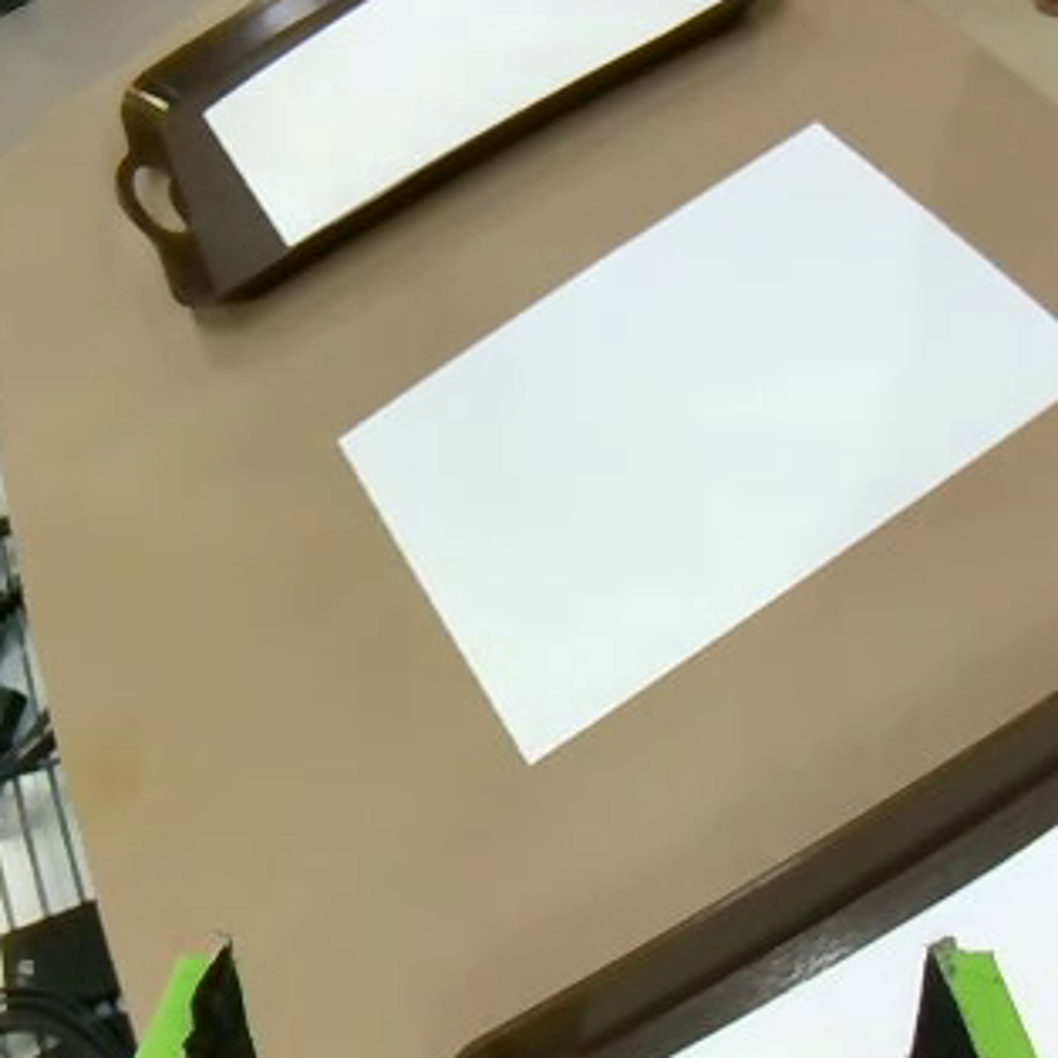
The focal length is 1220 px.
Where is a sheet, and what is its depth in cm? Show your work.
Position in the image: (786, 362)
Edges: (435, 601), (961, 243)
Apparent size = sqrt((961 - 435)^2 + (601 - 243)^2) = 636 px
Real size: about 29.3 cm
Distance from the camera = focal length * real size / apparent size = 1220 * 29.3 / 636 = 56.2 cm
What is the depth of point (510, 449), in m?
0.554
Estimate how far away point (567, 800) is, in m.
0.471
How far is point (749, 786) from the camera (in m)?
0.450
